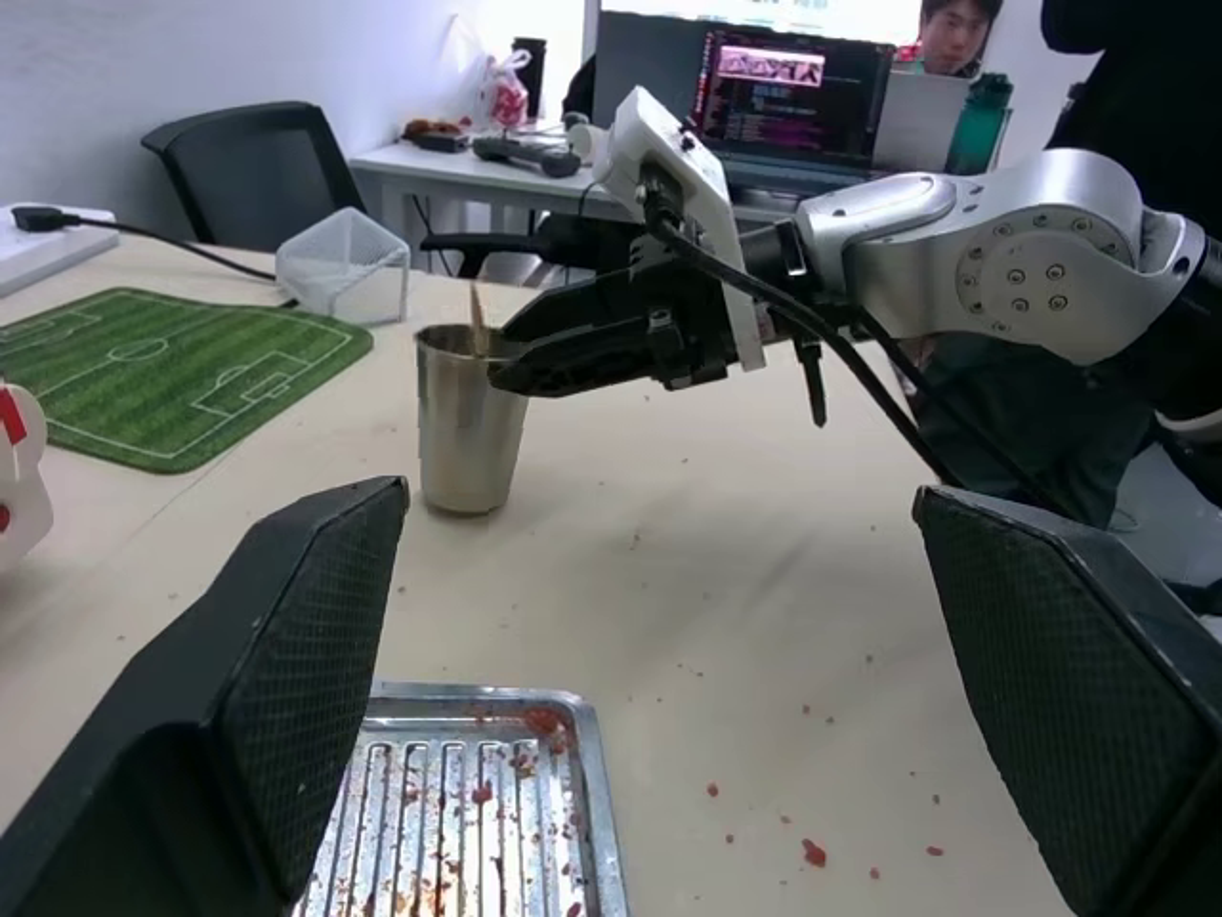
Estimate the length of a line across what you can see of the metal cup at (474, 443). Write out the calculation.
Physical span ≈ 9.1 cm
Endpoints: (471, 330), (476, 515)
Apparent span = √((476 - 471)² + (515 - 330)²) = 185 px
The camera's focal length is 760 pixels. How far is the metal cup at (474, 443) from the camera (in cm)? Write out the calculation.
Distance from the camera = focal length × physical span / apparent span = 760 × 9.1 / 185 = 37.4 cm
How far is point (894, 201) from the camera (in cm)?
29.1
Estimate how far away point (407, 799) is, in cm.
24.1
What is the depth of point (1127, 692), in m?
0.064
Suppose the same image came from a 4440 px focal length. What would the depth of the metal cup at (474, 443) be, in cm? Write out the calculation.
Distance from the camera = focal length × physical span / apparent span = 4440 × 9.1 / 185 = 218.4 cm
